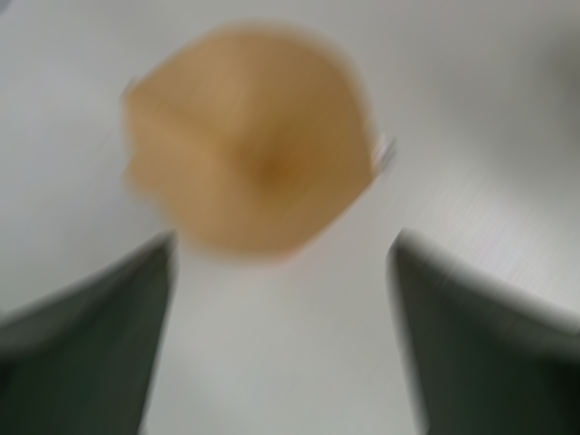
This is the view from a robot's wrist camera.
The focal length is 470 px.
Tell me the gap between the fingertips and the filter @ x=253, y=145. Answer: My estimate: 5.2 in.
